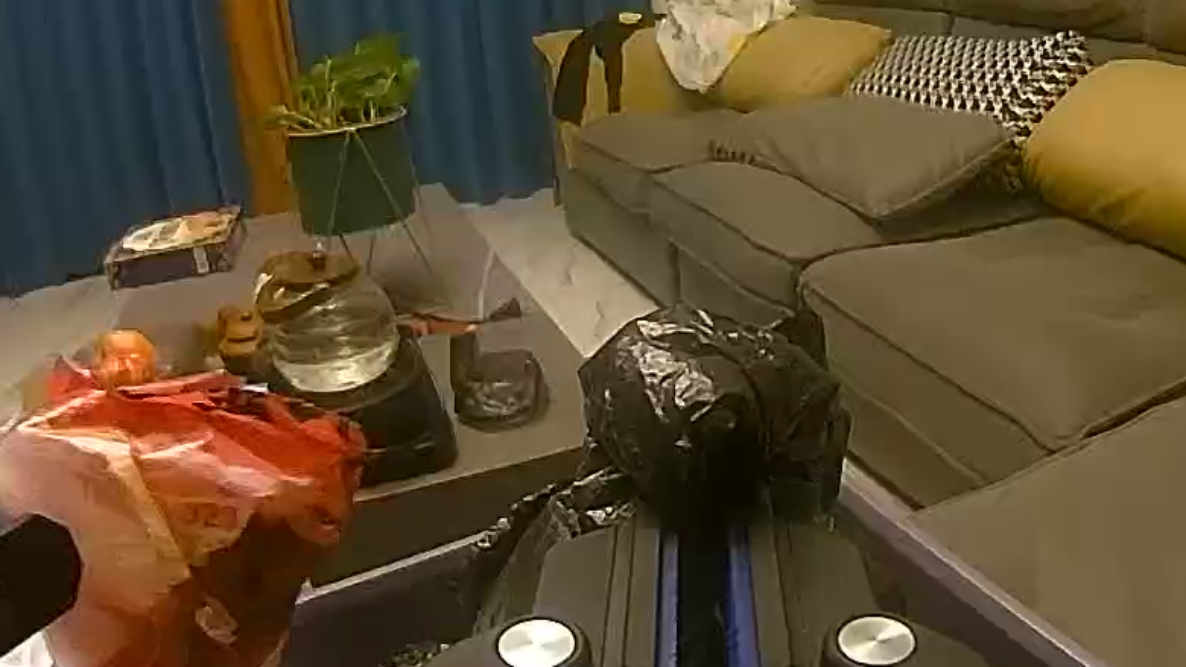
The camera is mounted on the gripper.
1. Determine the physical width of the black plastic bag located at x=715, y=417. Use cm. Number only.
3.1
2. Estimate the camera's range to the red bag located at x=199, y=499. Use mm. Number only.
136
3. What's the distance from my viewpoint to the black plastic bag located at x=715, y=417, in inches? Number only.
4.0
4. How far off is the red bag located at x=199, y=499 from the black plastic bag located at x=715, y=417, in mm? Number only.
94
